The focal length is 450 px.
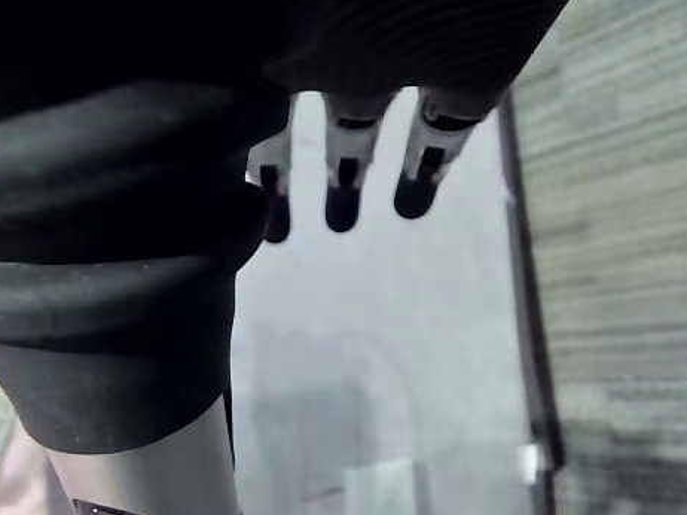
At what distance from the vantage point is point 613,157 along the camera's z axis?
628 millimetres

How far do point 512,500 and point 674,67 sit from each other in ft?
1.884

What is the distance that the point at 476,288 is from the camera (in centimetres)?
62.8

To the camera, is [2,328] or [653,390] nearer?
[2,328]

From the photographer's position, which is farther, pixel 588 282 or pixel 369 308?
pixel 588 282

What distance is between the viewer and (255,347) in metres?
0.319

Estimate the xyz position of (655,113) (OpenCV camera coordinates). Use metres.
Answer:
(0.388, -0.179, 0.604)

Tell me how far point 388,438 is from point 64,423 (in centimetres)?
38.8

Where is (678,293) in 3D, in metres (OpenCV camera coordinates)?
(0.388, 0.043, 0.556)

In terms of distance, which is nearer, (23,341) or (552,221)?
(23,341)

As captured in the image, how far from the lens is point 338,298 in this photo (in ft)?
1.319

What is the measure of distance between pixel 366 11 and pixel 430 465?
469 mm

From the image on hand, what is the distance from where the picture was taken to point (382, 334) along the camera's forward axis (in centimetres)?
44.2

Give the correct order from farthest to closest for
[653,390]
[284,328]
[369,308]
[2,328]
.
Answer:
[653,390]
[369,308]
[284,328]
[2,328]

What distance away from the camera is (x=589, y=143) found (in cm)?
64.9

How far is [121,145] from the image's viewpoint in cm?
4.7

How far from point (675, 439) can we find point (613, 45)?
0.505 m

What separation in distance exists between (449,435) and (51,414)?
19.49 inches

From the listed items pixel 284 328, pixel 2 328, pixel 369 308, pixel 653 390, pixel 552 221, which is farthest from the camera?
pixel 552 221

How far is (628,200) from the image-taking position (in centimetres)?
60.7

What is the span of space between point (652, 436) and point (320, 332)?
43.9cm

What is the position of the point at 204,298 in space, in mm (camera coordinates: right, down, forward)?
(-20, 6, 63)

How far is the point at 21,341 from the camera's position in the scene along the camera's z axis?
0.181 feet
